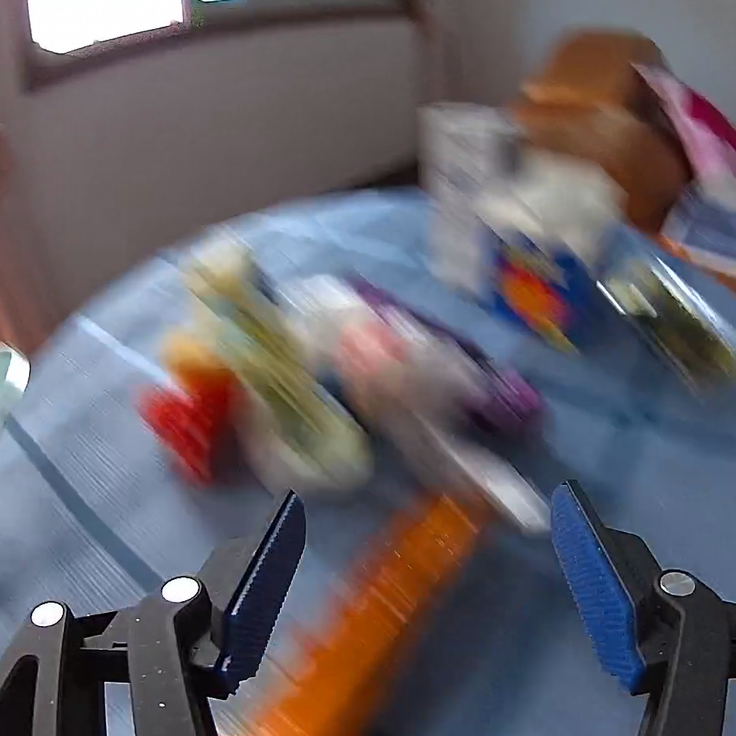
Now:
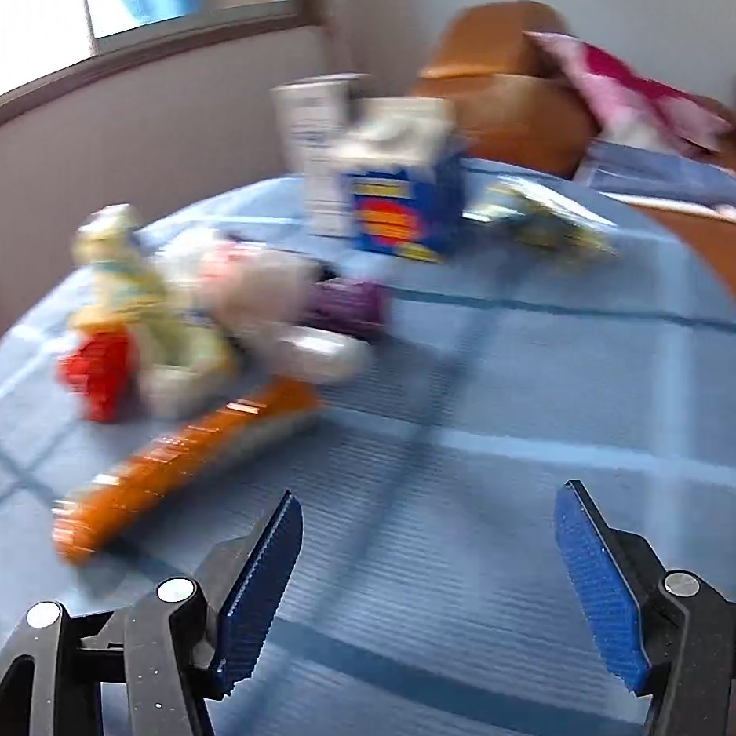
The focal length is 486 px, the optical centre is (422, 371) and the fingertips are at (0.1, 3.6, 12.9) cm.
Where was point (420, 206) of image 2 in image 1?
[570, 292]
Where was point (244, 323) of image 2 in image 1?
[388, 413]
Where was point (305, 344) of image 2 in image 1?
[458, 454]
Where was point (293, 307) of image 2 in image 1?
[447, 405]
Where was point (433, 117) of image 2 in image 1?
[598, 197]
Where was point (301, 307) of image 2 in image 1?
[455, 407]
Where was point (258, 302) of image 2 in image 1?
[410, 395]
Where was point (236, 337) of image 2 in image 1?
[375, 425]
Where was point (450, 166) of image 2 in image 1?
[607, 253]
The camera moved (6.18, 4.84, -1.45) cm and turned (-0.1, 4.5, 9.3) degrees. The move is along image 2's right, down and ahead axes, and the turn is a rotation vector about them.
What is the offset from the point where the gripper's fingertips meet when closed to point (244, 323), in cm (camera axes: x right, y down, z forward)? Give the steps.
In image 1: (388, 413)
Lens distortion: too large to triangulate
Depth ≈ 23.3 cm
Right of the camera ≈ -9.0 cm
Down from the camera ≈ -2.4 cm
From the fingertips = (right, down, depth) − fingertips = (-9.0, -2.4, 23.3) − (0.1, 3.6, 12.9) = (-9.1, -6.0, 10.4) cm
Between the fingers? no
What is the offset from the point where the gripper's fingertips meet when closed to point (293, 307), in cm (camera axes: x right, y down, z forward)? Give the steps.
In image 1: (447, 405)
Lens distortion: small
With the camera's turn undone = (447, 405) rotated by (0.1, -4.5, -9.3) degrees = (414, 403)
Parallax in x = 414 − 293 = 121 px
Pixels from centre = 414 − 422 = -8 px
Depth = (focal length × move right − pixels from centre × move ahead) ÷ parallax = (486 × 6.18 − (-8) × (-1.45)) ÷ 121 = (3003.48 − 11.6) ÷ 121 = 2991.88 ÷ 121 = 24.7 cm
Right of the camera ≈ -6.8 cm
Down from the camera ≈ -3.4 cm
From the fingertips = (right, down, depth) − fingertips = (-6.8, -3.4, 24.7) − (0.1, 3.6, 12.9) = (-6.9, -7.0, 11.8) cm
Between the fingers? no
